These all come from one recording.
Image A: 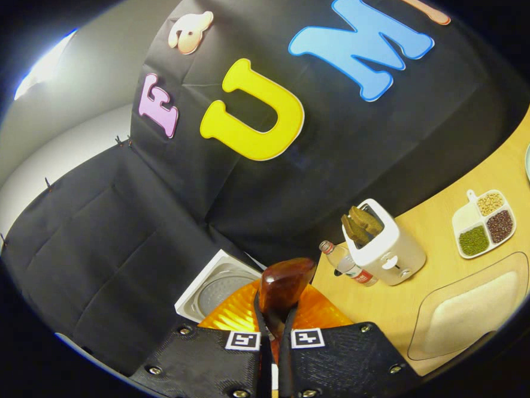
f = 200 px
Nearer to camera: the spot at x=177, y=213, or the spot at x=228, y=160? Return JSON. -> {"result": "spot at x=228, y=160"}
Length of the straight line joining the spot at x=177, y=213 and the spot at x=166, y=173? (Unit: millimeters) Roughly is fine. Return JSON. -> {"result_mm": 200}
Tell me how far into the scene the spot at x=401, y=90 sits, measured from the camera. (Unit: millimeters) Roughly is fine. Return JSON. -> {"result_mm": 266}
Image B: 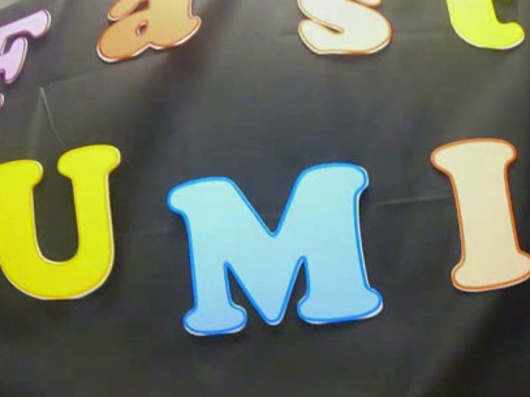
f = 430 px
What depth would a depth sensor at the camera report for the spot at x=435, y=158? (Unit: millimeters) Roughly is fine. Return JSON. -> {"result_mm": 678}
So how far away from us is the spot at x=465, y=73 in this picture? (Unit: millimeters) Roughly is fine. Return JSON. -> {"result_mm": 697}
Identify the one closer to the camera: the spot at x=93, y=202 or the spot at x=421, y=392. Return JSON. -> {"result": "spot at x=421, y=392"}
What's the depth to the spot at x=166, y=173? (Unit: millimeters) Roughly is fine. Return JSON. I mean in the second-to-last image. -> {"result_mm": 679}
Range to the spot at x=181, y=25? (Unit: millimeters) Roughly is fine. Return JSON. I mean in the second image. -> {"result_mm": 769}
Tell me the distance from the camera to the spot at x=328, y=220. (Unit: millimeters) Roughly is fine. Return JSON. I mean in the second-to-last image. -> {"result_mm": 576}
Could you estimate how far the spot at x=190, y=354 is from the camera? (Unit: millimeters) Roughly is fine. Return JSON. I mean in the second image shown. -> {"result_mm": 680}
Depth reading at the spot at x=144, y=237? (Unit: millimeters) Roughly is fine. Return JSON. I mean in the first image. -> {"result_mm": 657}
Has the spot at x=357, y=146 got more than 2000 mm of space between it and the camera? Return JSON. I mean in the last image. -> {"result": false}
